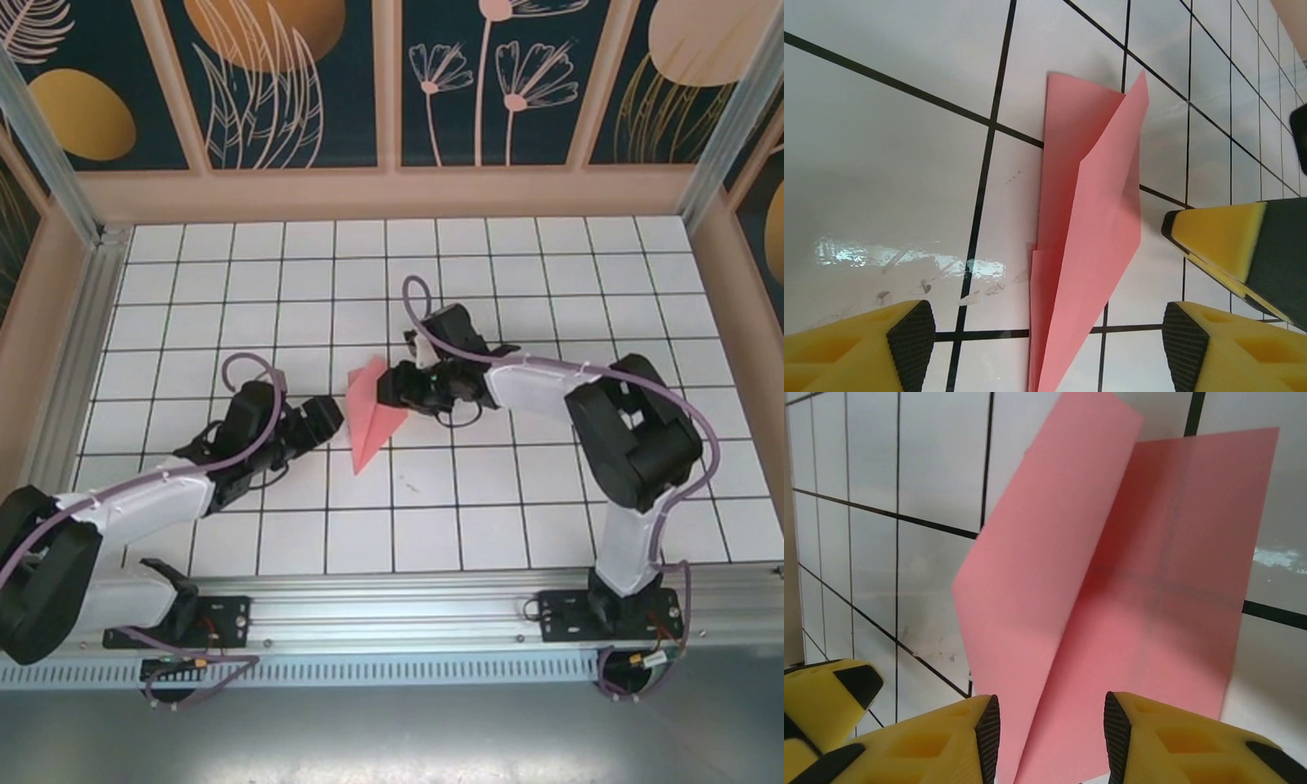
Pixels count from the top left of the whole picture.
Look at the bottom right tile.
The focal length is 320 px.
(1) Distance from camera to the plane at [1128, 580]: does it exceed 300 mm?
Solution: No.
(2) I'm trying to tell which is farther from the camera, pixel [1239, 409] or pixel [935, 424].
Solution: pixel [935, 424]
(3) Need to know the nearer one: pixel [1075, 727] or pixel [816, 594].
Solution: pixel [1075, 727]
